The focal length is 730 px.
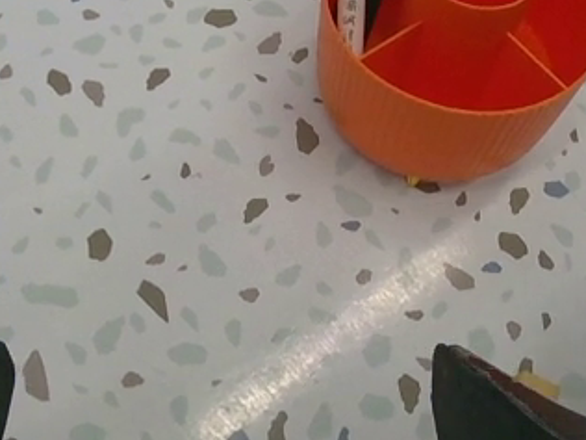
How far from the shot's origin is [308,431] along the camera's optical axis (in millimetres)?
376

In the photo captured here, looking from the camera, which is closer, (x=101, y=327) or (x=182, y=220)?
(x=101, y=327)

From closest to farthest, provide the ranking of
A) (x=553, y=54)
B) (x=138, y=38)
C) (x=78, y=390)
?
(x=78, y=390), (x=553, y=54), (x=138, y=38)

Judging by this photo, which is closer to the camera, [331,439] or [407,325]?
[331,439]

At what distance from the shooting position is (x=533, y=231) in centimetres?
43.8

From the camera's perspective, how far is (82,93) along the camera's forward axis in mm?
441

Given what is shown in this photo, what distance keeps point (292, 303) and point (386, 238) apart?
69mm

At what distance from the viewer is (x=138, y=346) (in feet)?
1.26

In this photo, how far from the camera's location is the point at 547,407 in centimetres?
10.8

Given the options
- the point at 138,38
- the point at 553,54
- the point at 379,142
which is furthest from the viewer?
the point at 138,38

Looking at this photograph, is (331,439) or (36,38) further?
(36,38)

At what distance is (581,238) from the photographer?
44.0 centimetres

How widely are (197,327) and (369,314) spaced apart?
96 millimetres

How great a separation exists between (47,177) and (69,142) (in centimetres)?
2.6

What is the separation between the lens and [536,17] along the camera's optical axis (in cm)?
43.3

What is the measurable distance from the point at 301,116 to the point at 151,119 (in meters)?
0.09

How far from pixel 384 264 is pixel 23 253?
20.4 centimetres

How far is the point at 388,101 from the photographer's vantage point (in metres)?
0.36

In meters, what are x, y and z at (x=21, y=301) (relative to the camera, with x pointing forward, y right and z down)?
(0.385, -0.148, 0.044)

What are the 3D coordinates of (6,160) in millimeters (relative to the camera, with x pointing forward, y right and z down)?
(418, -169, -35)

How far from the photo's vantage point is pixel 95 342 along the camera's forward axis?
1.252 ft

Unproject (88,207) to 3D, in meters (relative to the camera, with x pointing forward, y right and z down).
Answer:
(0.412, -0.119, -0.007)

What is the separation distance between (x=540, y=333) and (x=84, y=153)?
283mm
